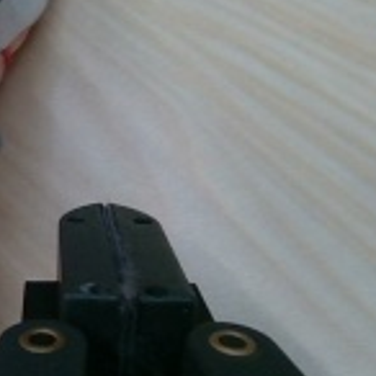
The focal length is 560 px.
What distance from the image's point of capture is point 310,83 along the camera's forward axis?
0.183 meters

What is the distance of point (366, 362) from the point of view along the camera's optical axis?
14.4 centimetres

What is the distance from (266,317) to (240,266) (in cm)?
1.5

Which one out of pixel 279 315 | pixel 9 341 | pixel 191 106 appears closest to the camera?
pixel 9 341

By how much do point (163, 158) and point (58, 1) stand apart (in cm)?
7.4

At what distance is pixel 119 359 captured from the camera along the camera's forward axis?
7.7 cm

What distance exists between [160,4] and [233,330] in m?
0.145

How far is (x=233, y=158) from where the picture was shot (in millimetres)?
169

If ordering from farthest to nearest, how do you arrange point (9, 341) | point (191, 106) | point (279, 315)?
1. point (191, 106)
2. point (279, 315)
3. point (9, 341)

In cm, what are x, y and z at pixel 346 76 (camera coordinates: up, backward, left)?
(3.3, -18.5, -4.5)

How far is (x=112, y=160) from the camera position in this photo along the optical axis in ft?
0.542

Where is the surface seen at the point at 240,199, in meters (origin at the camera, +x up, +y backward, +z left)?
(-0.003, -0.162, -0.013)

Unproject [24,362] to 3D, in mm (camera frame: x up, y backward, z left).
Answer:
(-21, -64, 19)

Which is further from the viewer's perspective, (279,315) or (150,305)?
(279,315)

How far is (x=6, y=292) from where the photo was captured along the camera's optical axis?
0.143m

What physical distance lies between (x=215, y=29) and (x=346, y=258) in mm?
84

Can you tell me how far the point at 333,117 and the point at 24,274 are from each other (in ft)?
0.328

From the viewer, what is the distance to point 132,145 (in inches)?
6.61

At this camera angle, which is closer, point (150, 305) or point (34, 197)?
point (150, 305)

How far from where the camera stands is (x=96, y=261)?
86mm

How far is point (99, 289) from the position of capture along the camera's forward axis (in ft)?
0.257

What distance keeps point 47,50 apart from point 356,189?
103 mm

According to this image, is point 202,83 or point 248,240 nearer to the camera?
point 248,240
